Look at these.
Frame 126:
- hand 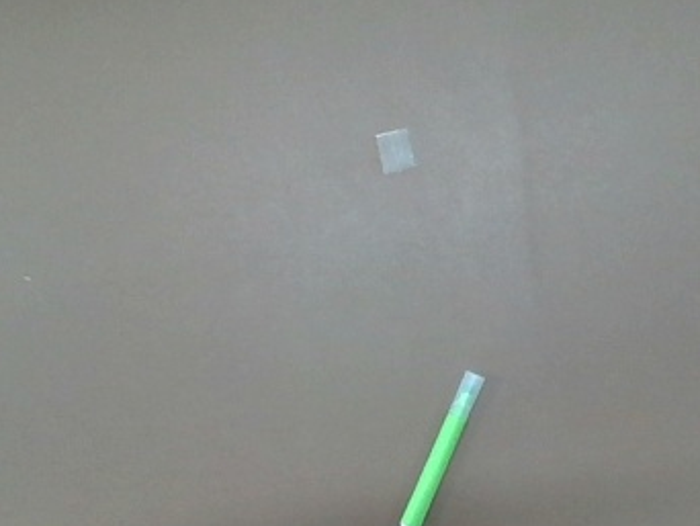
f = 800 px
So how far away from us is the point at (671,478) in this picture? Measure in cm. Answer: 56.9
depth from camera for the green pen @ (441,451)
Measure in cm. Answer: 57.6
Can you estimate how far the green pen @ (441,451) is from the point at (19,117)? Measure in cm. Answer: 41.1
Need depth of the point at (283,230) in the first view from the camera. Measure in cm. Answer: 60.6
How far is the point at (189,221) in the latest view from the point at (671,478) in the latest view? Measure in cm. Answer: 41.0
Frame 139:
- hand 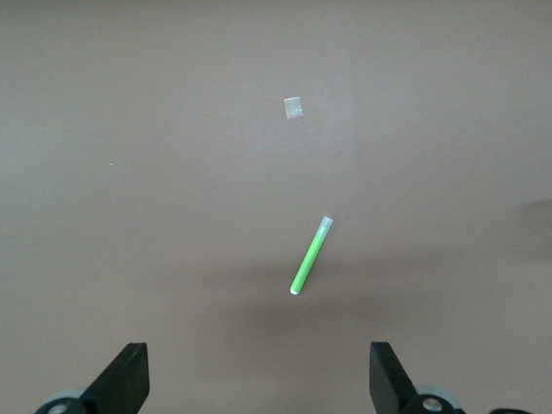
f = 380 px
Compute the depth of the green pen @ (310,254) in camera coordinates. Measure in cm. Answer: 57.6
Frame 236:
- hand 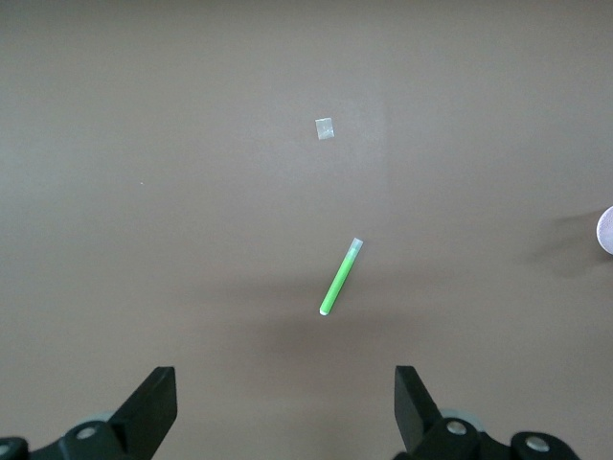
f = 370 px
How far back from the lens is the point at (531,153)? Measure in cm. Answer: 54.5
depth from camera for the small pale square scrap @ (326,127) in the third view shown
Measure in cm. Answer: 55.9
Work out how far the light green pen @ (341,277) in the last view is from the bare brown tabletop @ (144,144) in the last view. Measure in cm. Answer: 37.1
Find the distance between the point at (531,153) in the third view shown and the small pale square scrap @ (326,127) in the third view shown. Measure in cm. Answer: 30.6
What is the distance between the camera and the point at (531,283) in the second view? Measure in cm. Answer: 56.3
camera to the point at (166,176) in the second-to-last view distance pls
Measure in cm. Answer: 59.4
